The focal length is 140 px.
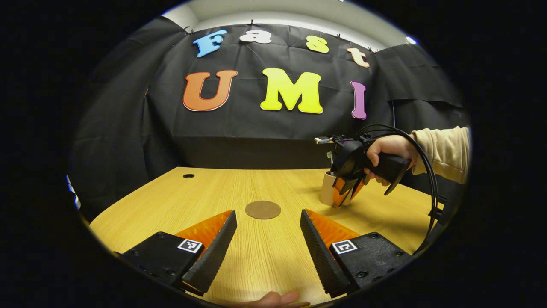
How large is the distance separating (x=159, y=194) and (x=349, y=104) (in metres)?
0.999

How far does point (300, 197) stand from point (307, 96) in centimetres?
56.5

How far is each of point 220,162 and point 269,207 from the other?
16.25 inches

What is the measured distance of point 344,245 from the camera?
6.3cm

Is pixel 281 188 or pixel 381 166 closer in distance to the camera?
pixel 381 166

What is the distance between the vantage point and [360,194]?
0.374 metres

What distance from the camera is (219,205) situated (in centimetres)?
30.1

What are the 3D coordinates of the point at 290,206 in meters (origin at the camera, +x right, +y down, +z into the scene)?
(0.049, 0.144, 0.322)

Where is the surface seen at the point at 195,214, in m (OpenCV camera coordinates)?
(-0.170, 0.146, 0.247)

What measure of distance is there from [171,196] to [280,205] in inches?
12.17

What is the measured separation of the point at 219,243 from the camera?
0.082 m

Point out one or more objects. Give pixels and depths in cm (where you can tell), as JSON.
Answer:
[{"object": "round brown coaster", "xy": [262, 209], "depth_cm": 30.4}, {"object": "beige sleeve", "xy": [444, 152]}, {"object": "wooden desktop", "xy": [265, 253], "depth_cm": 16.6}]

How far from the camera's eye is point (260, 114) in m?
0.623

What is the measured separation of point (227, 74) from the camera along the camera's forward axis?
560 mm

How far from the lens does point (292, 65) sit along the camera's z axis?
0.595 meters

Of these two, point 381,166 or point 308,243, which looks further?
point 381,166

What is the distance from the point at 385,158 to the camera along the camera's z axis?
0.179 metres

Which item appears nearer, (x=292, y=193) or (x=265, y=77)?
(x=292, y=193)
